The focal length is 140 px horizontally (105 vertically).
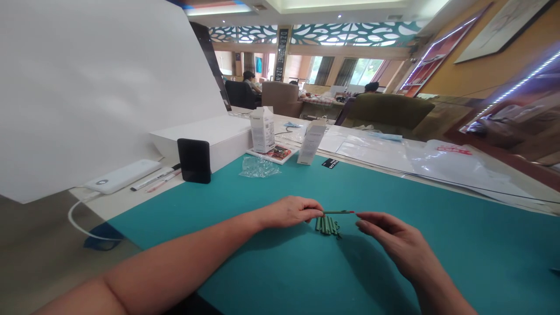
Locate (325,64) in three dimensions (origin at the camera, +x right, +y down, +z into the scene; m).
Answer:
(1.867, -5.052, 5.589)

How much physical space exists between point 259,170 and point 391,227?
1.189ft

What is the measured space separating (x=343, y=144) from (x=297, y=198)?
0.654m

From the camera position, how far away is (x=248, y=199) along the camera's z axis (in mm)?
380

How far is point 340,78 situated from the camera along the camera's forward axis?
6029 mm

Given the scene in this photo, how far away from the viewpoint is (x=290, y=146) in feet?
2.148

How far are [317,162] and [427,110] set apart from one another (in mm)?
1734

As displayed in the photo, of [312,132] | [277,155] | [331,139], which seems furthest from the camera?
[331,139]

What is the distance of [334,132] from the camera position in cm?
98.3

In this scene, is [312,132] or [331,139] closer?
[312,132]

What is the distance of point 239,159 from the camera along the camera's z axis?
1.756 ft

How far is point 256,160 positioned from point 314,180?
23.4 cm

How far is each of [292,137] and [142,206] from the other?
654 mm

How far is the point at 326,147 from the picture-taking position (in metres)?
0.733

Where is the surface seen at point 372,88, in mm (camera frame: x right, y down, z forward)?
(1710, -1694, 2518)

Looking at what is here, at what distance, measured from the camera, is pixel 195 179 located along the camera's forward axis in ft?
1.333

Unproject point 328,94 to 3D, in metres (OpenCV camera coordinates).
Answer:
(1.308, -2.229, 3.655)

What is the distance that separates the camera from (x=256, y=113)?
0.482 metres

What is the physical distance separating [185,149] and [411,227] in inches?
20.41

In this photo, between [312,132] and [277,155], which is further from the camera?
[277,155]

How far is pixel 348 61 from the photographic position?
4970mm

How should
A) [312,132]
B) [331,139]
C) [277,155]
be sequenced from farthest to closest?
[331,139], [277,155], [312,132]
